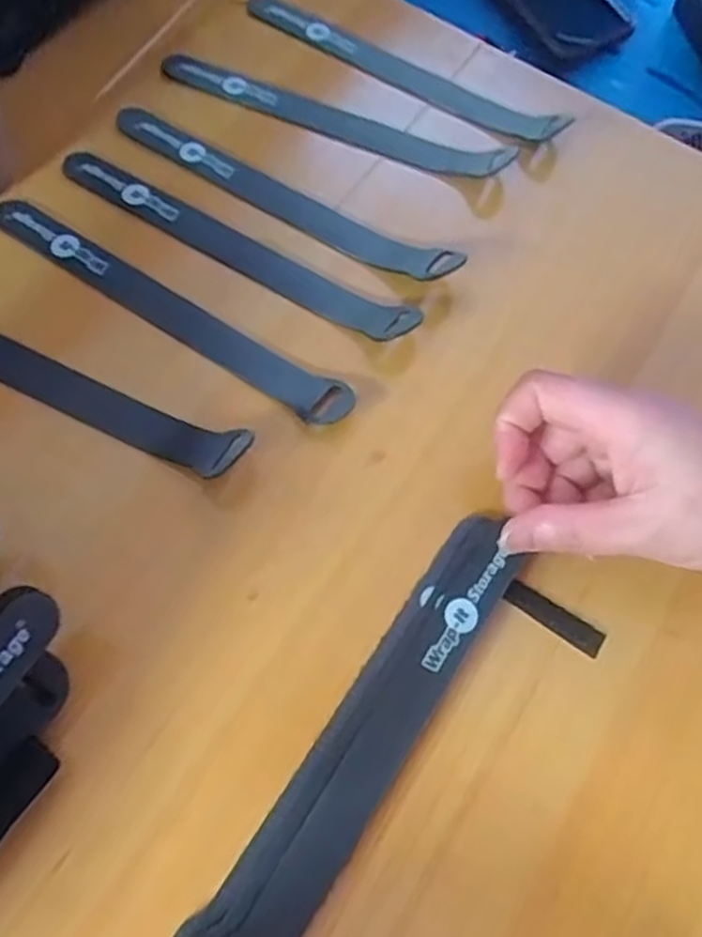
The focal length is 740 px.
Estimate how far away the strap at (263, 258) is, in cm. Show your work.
Edges: (62, 165), (412, 331)
Physical span ≈ 19.1 cm
Apparent span = √((412 - 62)² + (331 - 165)²) = 387 px
Distance = focal length · physical span / apparent span = 740 · 19.1 / 387 = 36.5 cm
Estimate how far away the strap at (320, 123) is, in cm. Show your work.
Edges: (162, 72), (503, 169)
Physical span ≈ 18.9 cm
Apparent span = √((503 - 162)² + (169 - 72)²) = 355 px
Distance = focal length · physical span / apparent span = 740 · 18.9 / 355 = 39.4 cm
